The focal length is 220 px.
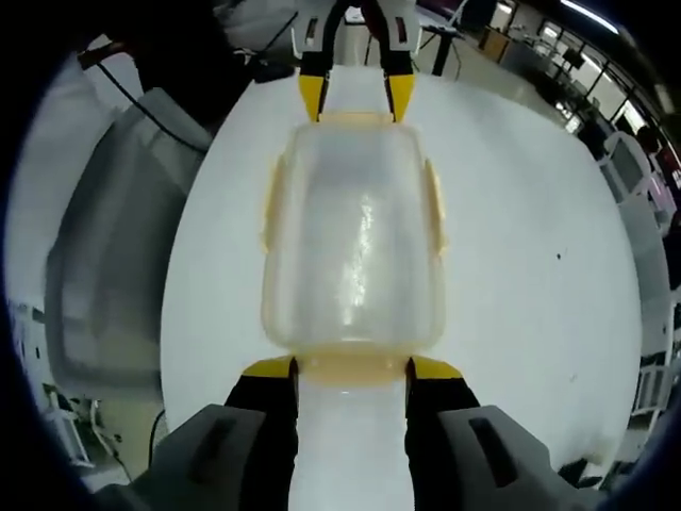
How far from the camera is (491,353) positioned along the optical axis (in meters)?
0.207

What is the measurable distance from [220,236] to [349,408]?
0.806 feet

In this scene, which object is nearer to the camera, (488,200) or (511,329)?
(511,329)

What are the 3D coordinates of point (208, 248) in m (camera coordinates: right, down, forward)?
(-0.176, -0.013, 0.243)

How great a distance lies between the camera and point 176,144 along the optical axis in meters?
0.261

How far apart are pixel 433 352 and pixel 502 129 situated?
472 millimetres

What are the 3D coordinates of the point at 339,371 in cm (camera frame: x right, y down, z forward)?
(-0.5, 6.0, 11.1)

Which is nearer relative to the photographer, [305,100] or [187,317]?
[305,100]

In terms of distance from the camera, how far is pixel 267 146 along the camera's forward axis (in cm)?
29.8

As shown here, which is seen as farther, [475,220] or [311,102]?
[475,220]

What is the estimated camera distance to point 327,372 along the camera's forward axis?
0.110m

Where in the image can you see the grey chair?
(106, 277)

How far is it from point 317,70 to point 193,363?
31.9 centimetres

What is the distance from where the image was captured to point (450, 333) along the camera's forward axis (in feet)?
0.709

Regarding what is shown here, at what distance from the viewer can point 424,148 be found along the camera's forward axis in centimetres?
30.1

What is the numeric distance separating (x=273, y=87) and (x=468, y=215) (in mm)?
461

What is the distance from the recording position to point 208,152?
0.300 m

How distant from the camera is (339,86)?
0.362m
